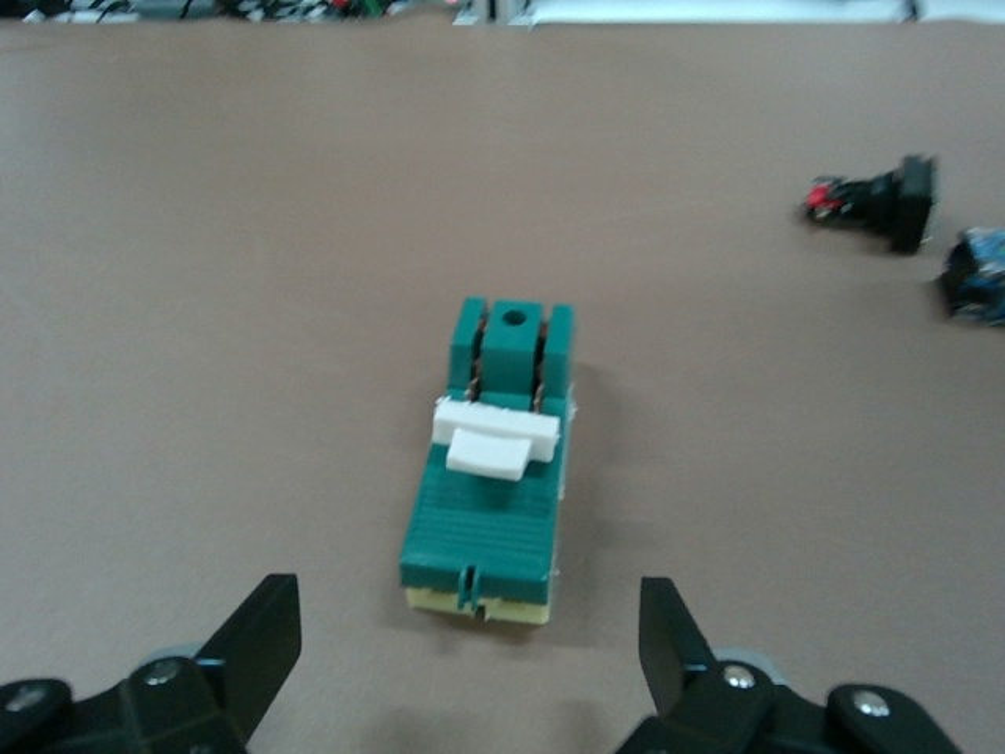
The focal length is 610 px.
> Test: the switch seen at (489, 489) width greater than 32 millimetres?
yes
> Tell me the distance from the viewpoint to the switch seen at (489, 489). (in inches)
7.3 inches
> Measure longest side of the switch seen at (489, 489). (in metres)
0.109 metres
